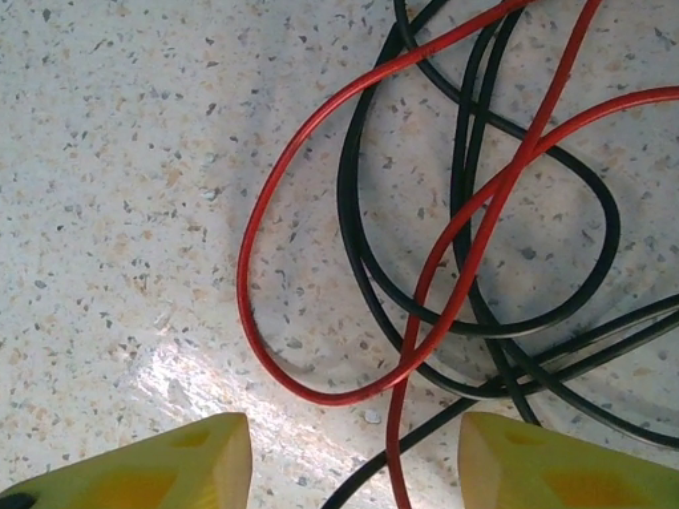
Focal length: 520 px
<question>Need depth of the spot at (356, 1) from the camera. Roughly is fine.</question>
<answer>Roughly 152 mm from the viewpoint.</answer>
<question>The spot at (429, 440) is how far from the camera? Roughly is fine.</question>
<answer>Roughly 142 mm.</answer>
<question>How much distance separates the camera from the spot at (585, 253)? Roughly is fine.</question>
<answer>Looks like 135 mm.</answer>
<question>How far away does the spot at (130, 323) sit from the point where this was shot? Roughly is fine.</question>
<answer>Close to 164 mm.</answer>
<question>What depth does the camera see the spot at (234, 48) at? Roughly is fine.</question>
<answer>The spot at (234, 48) sits about 160 mm away.</answer>
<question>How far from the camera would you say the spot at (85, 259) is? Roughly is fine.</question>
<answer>It's about 169 mm away.</answer>
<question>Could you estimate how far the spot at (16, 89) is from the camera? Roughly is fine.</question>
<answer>Close to 178 mm.</answer>
